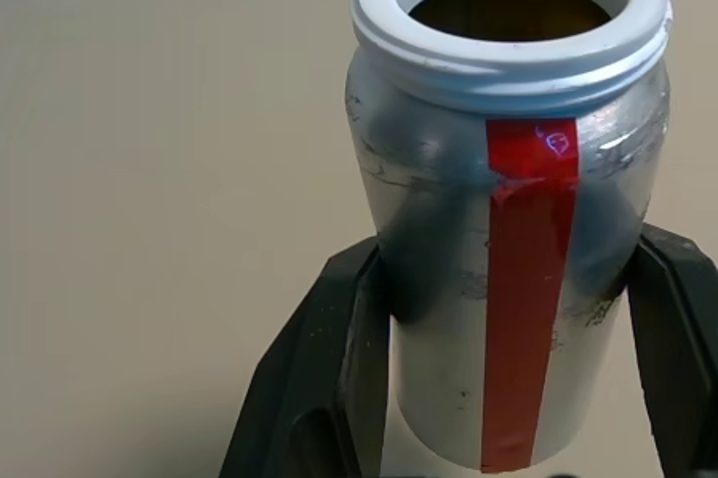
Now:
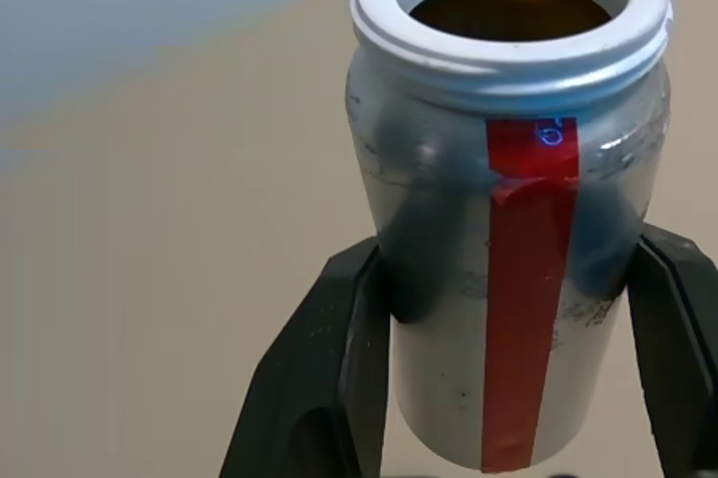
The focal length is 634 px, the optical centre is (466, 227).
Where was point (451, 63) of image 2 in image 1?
moved
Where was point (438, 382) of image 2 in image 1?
on the gripper
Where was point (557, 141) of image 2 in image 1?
moved
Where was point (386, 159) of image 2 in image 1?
on the gripper
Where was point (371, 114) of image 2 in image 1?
on the gripper
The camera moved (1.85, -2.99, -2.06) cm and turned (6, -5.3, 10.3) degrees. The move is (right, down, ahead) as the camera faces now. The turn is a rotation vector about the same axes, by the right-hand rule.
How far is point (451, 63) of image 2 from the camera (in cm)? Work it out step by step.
In image 1: it moved, so can't triangulate
Depth by eye ≈ 7.4 cm
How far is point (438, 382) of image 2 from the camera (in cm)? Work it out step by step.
In image 1: it moves with the camera, so can't triangulate
Depth by eye ≈ 11.8 cm
